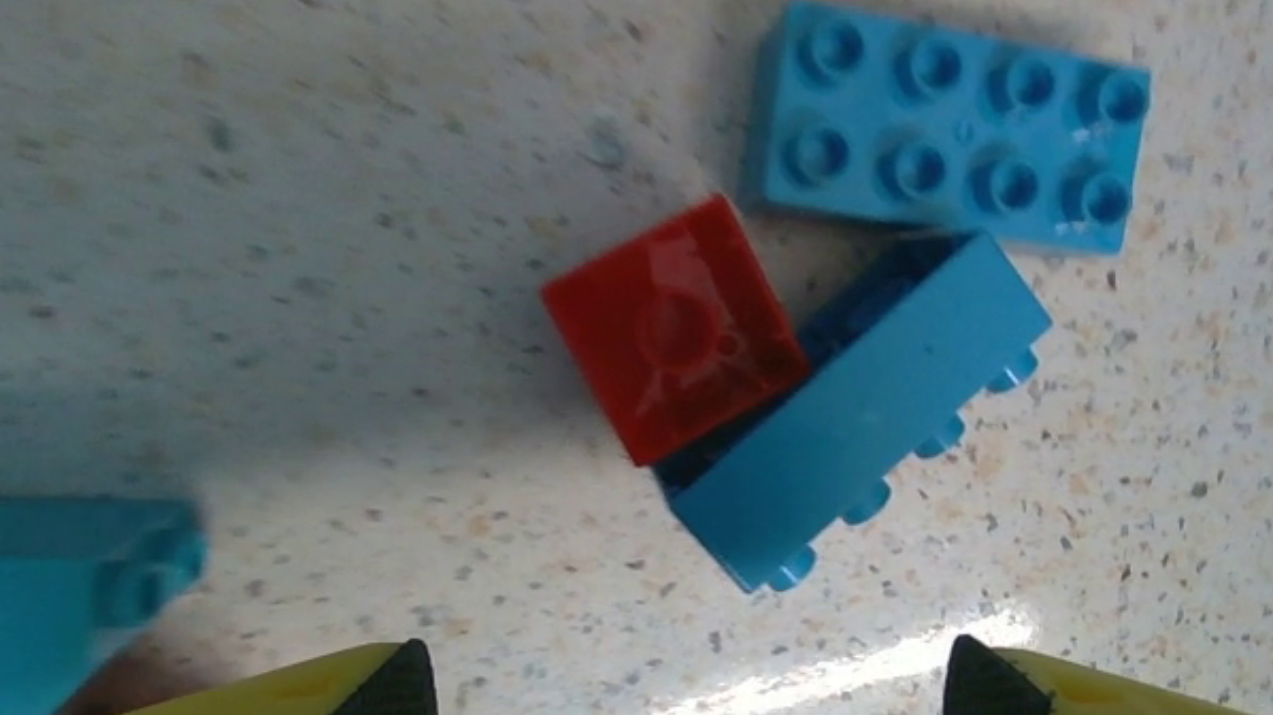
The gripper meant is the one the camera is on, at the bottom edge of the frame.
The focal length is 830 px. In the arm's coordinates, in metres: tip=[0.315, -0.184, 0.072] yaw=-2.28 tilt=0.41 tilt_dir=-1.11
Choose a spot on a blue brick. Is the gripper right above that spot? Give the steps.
Blue brick: pixel (92, 567)
Where the gripper would land: (638, 539)
Gap right in the picture ≈ -0.079 m
Gap up in the picture ≈ 0.007 m, ignoring height (the point only appears below the landing spot because of the viewpoint)
Picture right, in the arm's axes = (cos(yaw), sin(yaw)) = (cos(-2.28), sin(-2.28)) = (-0.651, -0.759)
Picture up, in the arm's axes = (-sin(yaw), cos(yaw)) = (0.759, -0.651)
Move = gap right · picture right + gap up · picture up = -0.079 · (-0.651, -0.759) + 0.007 · (0.759, -0.651) = (0.057, 0.055) m
Target = tip + move = (0.315, -0.184) + (0.057, 0.055) = (0.372, -0.129) m
Distance to move = √(0.057² + 0.055²) = 0.079 m
Lined up (within 0.02 m)? 0.079 ≥ 0.02, so no
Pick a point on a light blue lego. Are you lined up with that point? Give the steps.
Light blue lego: pixel (890, 120)
Where the gripper would land: (638, 539)
Gap right in the picture ≈ 0.039 m
Gap up in the picture ≈ 0.073 m
Picture right, in the arm's axes = (cos(yaw), sin(yaw)) = (cos(-2.28), sin(-2.28)) = (-0.651, -0.759)
Picture up, in the arm's axes = (-sin(yaw), cos(yaw)) = (0.759, -0.651)
Move = gap right · picture right + gap up · picture up = 0.039 · (-0.651, -0.759) + 0.073 · (0.759, -0.651) = (0.030, -0.077) m
Target = tip + move = (0.315, -0.184) + (0.030, -0.077) = (0.345, -0.261) m
Distance to move = √(0.030² + (-0.077)²) = 0.083 m
Lined up (within 0.02 m)? 0.083 ≥ 0.02, so no
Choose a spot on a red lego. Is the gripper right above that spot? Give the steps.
Red lego: pixel (673, 322)
Where the gripper would land: (638, 539)
Gap right in the picture ≈ 0.003 m
Gap up in the picture ≈ 0.041 m
Picture right, in the arm's axes = (cos(yaw), sin(yaw)) = (cos(-2.28), sin(-2.28)) = (-0.651, -0.759)
Picture up, in the arm's axes = (-sin(yaw), cos(yaw)) = (0.759, -0.651)
Move = gap right · picture right + gap up · picture up = 0.003 · (-0.651, -0.759) + 0.041 · (0.759, -0.651) = (0.029, -0.029) m
Target = tip + move = (0.315, -0.184) + (0.029, -0.029) = (0.344, -0.213) m
Distance to move = √(0.029² + (-0.029)²) = 0.041 m
Lined up (within 0.02 m)? 0.041 ≥ 0.02, so no
